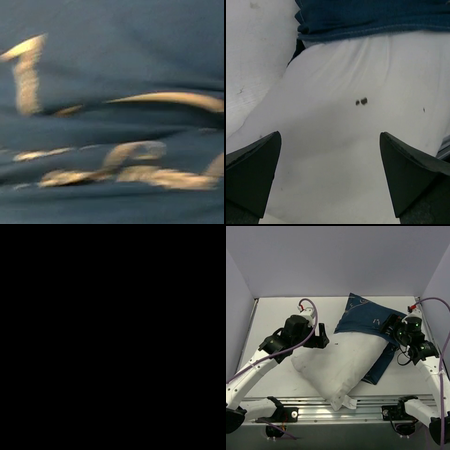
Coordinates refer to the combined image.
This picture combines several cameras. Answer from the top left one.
Operator: What distance separates the pillowcase at column 116, row 82 from the point at column 194, row 12 in cm? Digits only.
Robot: 3.9
Operator: depth from camera for the pillowcase at column 116, row 82
[cm] Digits only.
Robot: 18.5
Operator: Please estimate how far the point at column 137, row 59 lies from the point at column 192, row 148. [cm] Digits only.
Robot: 4.0
Operator: Please report the distance between the lens and the point at column 137, row 59. [cm] Digits only.
Robot: 18.4
Operator: What's the straight distance from the point at column 176, row 125 over to the point at column 190, row 73 in cm? Digits only.
Robot: 2.1
